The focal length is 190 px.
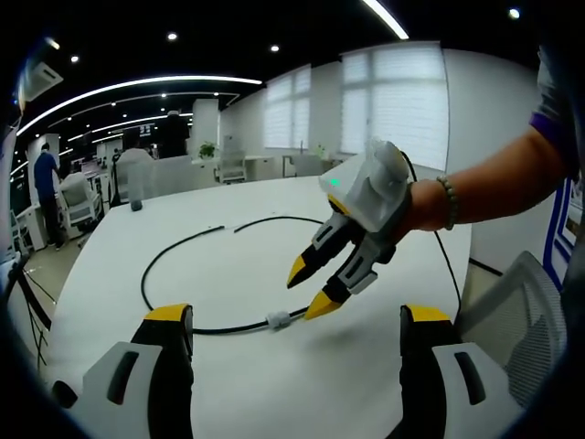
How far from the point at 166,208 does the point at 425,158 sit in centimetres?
268.3

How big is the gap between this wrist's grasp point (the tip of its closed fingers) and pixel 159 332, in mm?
86

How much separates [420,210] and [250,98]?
6724mm

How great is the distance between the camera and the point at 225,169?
10.671ft

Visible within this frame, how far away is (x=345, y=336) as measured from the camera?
0.23m

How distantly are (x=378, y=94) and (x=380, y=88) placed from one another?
0.386ft

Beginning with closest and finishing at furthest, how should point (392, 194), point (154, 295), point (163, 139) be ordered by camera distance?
point (392, 194), point (154, 295), point (163, 139)

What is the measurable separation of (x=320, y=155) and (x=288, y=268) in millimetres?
3374

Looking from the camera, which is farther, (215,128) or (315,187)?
(215,128)

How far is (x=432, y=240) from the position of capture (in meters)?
0.50

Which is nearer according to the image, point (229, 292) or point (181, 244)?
point (229, 292)

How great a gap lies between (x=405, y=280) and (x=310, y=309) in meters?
0.24

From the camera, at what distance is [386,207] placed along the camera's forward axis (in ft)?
0.50

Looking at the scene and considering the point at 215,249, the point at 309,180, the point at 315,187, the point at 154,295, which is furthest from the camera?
the point at 309,180

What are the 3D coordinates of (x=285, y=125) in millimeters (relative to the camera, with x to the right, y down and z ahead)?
(-223, -2236, 4143)

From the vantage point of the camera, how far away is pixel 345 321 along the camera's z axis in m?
0.25

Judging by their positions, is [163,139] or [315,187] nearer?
[315,187]

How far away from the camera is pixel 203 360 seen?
6.89 inches

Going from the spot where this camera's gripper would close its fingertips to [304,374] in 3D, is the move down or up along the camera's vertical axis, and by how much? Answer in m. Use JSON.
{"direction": "down", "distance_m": 0.121}

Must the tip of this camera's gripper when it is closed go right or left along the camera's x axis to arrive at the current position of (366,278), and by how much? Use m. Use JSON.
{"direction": "right", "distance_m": 0.070}

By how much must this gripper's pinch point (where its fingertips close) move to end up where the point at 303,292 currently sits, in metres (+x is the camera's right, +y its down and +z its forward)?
(0.010, 0.063, 0.201)

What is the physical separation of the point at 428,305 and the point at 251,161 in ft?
12.27

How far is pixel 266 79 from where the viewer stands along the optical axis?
4450 millimetres

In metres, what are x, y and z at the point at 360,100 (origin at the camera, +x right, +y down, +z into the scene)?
(1.044, -1.931, 2.522)

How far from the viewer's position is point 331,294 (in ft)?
0.65

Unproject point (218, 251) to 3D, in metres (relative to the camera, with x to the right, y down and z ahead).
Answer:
(-0.182, 0.070, 0.427)

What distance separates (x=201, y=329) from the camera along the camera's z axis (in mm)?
217
